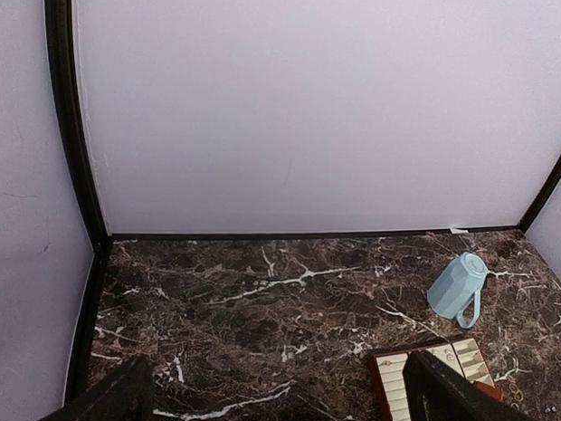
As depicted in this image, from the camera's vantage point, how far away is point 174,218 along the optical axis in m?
0.56

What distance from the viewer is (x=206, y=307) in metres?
0.45

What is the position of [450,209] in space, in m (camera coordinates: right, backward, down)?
(0.419, -0.691, -0.002)

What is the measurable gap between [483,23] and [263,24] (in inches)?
15.59

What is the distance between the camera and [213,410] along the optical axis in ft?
1.09

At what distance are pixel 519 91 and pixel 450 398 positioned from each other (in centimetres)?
72.0

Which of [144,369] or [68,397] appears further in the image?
[68,397]

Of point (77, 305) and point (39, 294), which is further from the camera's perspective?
point (77, 305)

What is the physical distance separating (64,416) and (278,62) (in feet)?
1.48

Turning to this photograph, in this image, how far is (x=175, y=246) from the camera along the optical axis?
0.54 meters

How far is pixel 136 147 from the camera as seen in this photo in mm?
454

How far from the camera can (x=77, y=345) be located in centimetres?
38.5

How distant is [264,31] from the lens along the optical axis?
1.254ft

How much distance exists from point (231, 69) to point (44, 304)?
0.42 m

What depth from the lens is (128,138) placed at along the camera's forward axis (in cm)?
44.2

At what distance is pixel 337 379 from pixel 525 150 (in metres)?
0.71

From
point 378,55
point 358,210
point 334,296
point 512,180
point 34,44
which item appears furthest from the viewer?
point 512,180

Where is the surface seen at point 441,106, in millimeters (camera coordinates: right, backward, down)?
(300, -505, -193)

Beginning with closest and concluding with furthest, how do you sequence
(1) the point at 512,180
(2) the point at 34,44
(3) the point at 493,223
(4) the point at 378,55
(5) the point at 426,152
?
(2) the point at 34,44, (4) the point at 378,55, (5) the point at 426,152, (1) the point at 512,180, (3) the point at 493,223

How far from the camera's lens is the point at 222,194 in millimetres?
543

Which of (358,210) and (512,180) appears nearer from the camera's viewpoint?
(358,210)

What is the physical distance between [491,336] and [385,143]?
42.8 centimetres

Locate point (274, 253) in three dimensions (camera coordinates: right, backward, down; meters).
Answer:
(-0.011, -0.564, 0.079)
